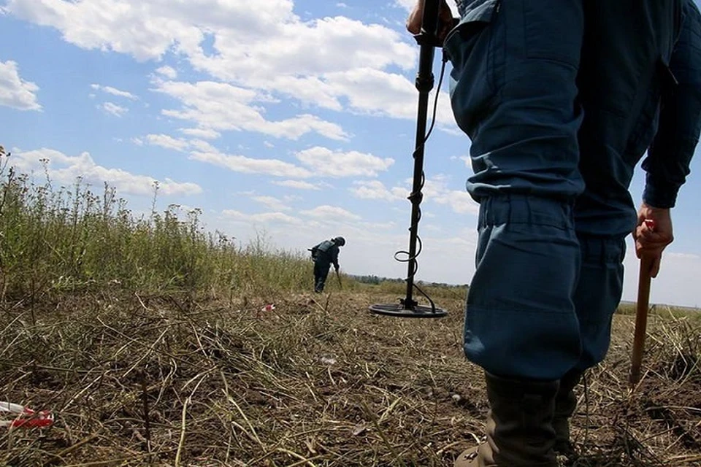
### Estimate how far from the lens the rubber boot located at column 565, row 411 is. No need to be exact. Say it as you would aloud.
Five feet

